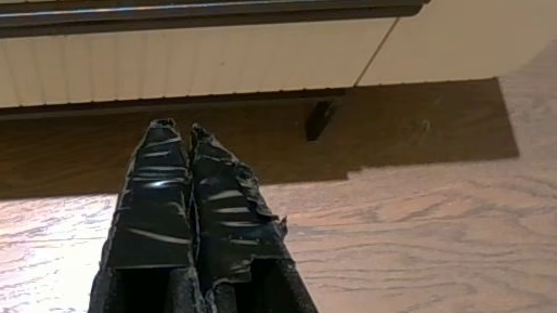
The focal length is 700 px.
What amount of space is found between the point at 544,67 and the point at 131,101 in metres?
0.479

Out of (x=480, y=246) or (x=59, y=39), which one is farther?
(x=480, y=246)

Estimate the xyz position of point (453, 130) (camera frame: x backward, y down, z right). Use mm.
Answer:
(-816, -26, 180)

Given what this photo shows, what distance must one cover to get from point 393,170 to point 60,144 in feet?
1.161

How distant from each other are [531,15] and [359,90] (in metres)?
0.248

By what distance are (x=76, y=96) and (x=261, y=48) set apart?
0.166m

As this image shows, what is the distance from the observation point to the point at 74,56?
532 mm

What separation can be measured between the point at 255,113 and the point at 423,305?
0.852ft

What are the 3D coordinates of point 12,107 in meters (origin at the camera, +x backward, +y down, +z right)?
(-0.640, -0.048, -0.254)

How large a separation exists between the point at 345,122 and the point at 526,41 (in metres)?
0.212

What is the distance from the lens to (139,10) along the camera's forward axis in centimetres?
46.9

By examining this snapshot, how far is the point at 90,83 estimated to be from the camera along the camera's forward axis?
58.0 centimetres

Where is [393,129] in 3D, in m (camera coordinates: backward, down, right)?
(-0.801, -0.028, 0.117)

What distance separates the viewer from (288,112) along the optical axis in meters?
0.786

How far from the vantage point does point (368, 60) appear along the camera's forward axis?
0.623m

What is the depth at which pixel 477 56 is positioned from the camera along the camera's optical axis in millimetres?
649

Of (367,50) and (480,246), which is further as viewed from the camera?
(480,246)

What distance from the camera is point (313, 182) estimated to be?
0.758 meters

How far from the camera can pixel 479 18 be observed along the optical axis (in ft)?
1.906

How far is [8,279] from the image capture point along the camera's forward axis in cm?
65.0
